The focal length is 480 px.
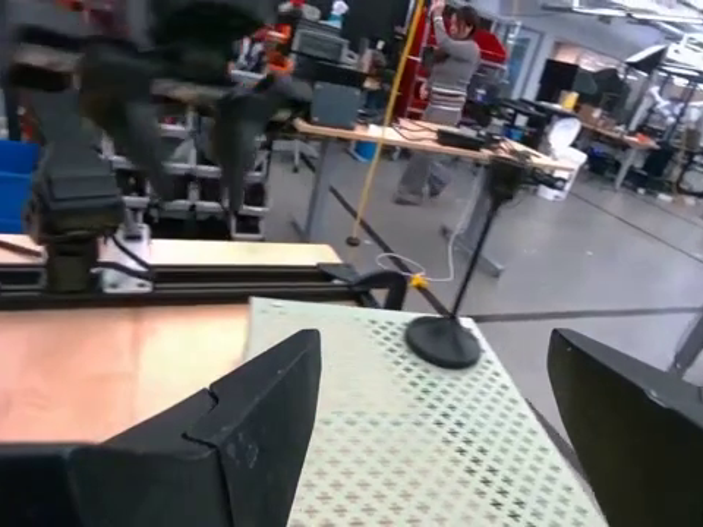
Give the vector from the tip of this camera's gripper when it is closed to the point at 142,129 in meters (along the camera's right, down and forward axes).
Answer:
(-0.142, -0.098, 0.181)

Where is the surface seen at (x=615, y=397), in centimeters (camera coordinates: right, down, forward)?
(4.4, 2.3, 7.6)

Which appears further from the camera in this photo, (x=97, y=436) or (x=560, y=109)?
(x=560, y=109)

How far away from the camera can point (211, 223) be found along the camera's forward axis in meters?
2.289

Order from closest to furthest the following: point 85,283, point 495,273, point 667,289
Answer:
point 85,283, point 495,273, point 667,289

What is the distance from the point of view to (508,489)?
289 mm

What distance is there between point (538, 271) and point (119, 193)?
3.108 metres

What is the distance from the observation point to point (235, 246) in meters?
0.779

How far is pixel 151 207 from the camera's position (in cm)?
212.5

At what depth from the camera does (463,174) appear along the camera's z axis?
5.023m

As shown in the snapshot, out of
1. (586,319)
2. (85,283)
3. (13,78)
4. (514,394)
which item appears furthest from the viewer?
(586,319)

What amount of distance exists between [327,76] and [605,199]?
15.339 ft

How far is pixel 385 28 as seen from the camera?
4462 mm

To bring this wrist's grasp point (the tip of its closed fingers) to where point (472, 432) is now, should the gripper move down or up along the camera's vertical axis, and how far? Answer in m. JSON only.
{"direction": "down", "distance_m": 0.101}

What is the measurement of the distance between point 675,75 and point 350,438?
6049 millimetres

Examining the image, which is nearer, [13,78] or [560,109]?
[13,78]

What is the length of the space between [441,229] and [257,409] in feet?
11.680

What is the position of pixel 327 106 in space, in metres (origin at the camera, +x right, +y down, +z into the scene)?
(-0.103, -0.703, 2.124)

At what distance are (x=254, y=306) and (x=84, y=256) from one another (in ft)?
0.886

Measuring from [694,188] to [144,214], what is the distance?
5.688m

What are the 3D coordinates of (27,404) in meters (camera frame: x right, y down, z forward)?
(-0.291, 0.127, 0.443)

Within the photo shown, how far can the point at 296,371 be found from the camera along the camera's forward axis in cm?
8.7

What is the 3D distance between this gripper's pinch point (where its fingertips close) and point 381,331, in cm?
31.5

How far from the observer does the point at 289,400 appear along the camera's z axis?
0.276 ft

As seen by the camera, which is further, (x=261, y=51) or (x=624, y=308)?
(x=624, y=308)

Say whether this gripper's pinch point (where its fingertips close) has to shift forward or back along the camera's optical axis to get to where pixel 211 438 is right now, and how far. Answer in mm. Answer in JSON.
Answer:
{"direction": "back", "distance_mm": 48}

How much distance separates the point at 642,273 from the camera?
3.631 m
